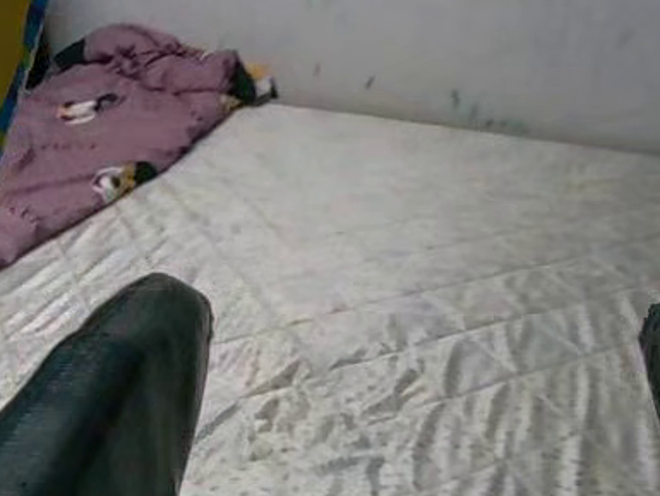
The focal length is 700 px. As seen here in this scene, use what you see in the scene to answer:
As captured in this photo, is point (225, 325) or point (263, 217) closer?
point (225, 325)

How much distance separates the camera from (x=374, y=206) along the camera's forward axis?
1.12 metres

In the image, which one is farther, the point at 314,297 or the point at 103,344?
the point at 314,297

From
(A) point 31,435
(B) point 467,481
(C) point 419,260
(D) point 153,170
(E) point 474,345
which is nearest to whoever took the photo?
(A) point 31,435

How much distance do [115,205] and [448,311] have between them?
0.56 metres

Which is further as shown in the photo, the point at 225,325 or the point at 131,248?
the point at 131,248

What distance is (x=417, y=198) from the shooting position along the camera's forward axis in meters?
1.15

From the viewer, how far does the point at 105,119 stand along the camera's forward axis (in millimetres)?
1350

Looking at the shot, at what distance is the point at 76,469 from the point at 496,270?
919mm

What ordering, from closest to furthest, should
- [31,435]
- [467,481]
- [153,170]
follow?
[31,435], [467,481], [153,170]

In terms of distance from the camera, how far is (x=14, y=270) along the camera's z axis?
941 millimetres

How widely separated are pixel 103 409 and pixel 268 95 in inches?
60.78

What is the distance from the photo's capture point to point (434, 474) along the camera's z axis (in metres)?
0.62

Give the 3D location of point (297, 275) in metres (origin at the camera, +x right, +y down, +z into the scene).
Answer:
(-0.043, 0.037, 0.927)

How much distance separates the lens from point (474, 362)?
2.511 feet

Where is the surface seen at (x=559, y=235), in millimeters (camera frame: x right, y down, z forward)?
(346, -17, 1036)

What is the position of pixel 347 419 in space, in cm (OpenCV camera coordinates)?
(1.7, 17.0, 68.4)

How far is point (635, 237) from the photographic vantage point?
103.4 cm

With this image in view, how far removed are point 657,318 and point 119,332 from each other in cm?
7.3

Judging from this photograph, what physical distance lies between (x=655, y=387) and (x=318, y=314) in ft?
2.47

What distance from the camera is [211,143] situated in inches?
53.37

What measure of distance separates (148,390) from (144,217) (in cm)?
103.8

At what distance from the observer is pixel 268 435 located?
2.182 ft
